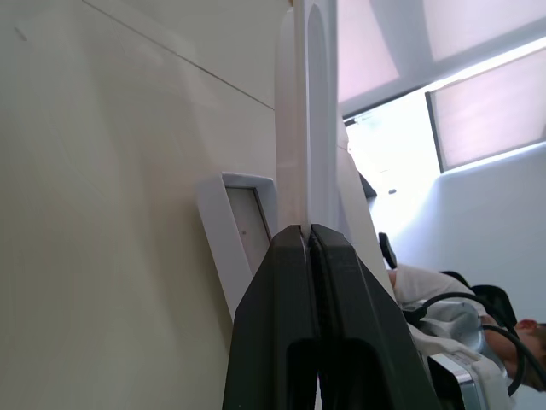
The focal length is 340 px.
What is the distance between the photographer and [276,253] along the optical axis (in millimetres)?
76

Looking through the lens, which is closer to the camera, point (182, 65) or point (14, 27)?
point (14, 27)

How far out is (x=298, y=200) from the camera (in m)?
0.096

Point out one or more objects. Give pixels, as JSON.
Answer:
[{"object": "white box", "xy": [223, 224]}]

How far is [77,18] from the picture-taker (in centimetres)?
18.8

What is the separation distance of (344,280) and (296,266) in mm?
10

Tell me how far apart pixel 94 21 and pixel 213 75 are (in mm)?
126

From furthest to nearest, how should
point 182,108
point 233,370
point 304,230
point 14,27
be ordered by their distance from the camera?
point 182,108, point 14,27, point 304,230, point 233,370

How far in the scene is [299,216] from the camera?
94mm

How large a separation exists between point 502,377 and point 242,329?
0.746ft

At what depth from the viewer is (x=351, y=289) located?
6.4cm

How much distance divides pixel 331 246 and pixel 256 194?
0.696ft

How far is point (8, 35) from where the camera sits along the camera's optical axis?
0.492ft

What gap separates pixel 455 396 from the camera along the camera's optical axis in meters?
0.211

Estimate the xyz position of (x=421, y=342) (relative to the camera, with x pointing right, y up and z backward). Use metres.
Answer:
(0.115, -0.106, -0.261)

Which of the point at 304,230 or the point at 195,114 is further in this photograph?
the point at 195,114

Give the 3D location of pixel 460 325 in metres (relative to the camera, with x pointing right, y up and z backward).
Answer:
(0.168, -0.107, -0.301)

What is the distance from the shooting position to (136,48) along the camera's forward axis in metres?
0.226
